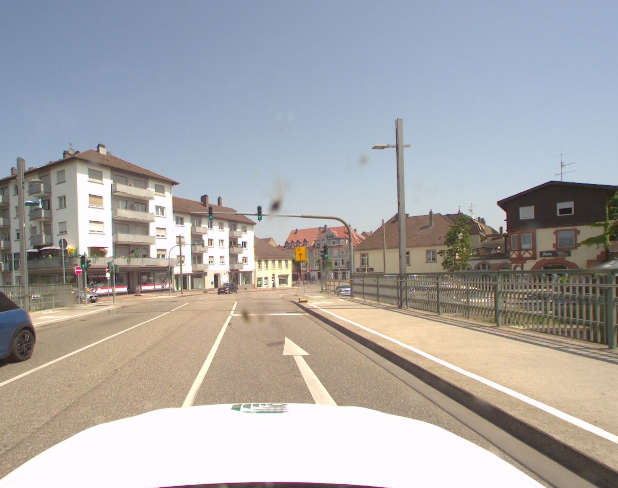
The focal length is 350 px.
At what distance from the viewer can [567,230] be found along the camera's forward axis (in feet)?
132

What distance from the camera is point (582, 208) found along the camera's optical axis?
130ft

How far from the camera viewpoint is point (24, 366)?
539 cm

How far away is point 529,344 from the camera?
22.1 feet

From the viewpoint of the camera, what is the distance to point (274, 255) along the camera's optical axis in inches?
2821

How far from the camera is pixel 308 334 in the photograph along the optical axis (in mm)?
8954

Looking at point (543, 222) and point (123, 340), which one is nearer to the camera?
point (123, 340)

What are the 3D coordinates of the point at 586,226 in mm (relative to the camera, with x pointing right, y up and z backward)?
(26885, 1483, -39312)

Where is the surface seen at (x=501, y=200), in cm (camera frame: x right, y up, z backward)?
(2077, 455, -4265)

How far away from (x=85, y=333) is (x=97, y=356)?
3.96 m

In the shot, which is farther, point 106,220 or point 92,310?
point 106,220

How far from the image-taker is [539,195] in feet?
136

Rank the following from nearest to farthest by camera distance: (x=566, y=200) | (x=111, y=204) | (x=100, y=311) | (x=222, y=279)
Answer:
1. (x=100, y=311)
2. (x=111, y=204)
3. (x=566, y=200)
4. (x=222, y=279)

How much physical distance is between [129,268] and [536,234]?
45337mm

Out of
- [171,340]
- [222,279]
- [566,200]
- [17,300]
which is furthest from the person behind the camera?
[222,279]

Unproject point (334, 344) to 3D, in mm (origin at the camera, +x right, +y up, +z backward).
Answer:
(512, -2202, -7704)

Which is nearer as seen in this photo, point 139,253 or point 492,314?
point 492,314

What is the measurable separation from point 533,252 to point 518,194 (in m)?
6.36

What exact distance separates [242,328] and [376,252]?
49.1 m

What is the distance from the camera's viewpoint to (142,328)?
985cm

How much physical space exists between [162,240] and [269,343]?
135 feet

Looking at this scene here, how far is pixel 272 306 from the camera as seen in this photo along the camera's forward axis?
17.2 metres

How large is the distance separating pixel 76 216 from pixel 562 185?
165 feet
